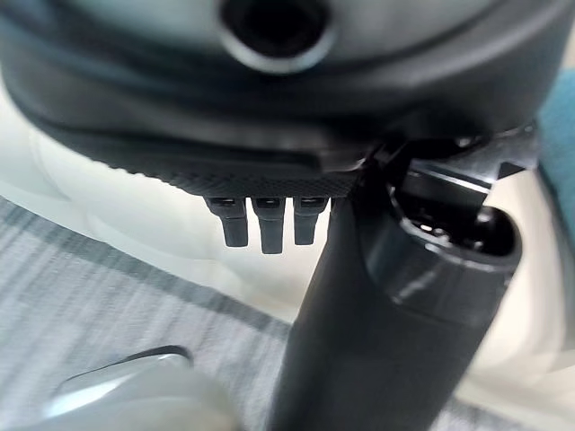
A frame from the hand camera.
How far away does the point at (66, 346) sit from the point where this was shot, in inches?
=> about 19.4 in
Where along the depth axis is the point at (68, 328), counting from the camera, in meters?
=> about 0.501 m
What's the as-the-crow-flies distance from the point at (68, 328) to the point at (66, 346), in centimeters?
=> about 3.1 cm
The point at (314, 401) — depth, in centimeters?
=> about 8.1 cm
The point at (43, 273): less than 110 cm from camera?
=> yes
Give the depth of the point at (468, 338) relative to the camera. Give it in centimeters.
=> about 6.0 cm
